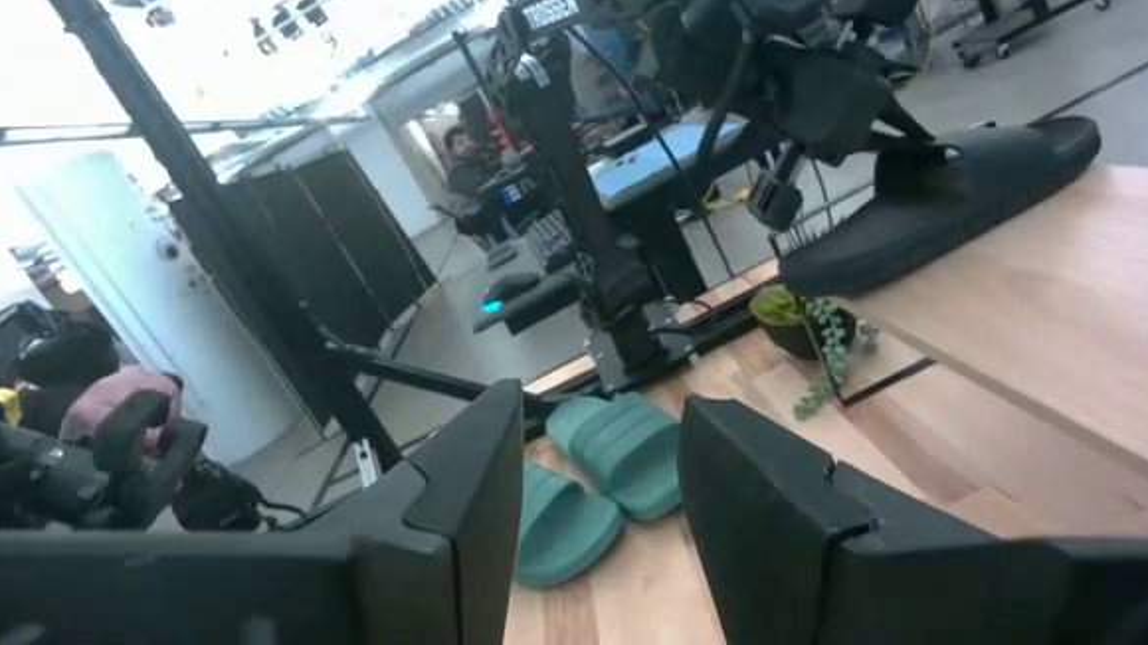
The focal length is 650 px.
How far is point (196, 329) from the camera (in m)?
4.196
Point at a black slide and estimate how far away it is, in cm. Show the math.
Pixel: (964, 184)
Endpoints: (780, 274), (1078, 115)
Size in pixels = sqrt((1078 - 780)^2 + (274 - 115)^2) = 338 px
True size ≈ 24.9 cm
Depth = focal length * true size / size in pixels = 650 * 24.9 / 338 = 47.9 cm
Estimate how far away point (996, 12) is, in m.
4.177
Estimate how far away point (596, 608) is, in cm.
52.2
